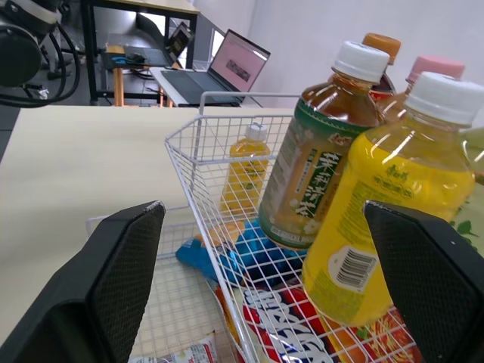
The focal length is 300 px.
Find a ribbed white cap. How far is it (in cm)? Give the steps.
Position in the image: (255, 131)
Edges: (246, 129), (266, 133)
Size in pixels = √((266 - 246)² + (133 - 129)²) = 20 px
True size ≈ 2.8 cm
Distance from the camera = focal length · true size / size in pixels = 300 · 2.8 / 20 = 42.0 cm
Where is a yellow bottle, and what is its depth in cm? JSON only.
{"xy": [240, 194], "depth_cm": 42.2}
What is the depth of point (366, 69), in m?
0.171
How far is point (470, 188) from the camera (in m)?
0.140
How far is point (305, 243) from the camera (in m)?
0.230
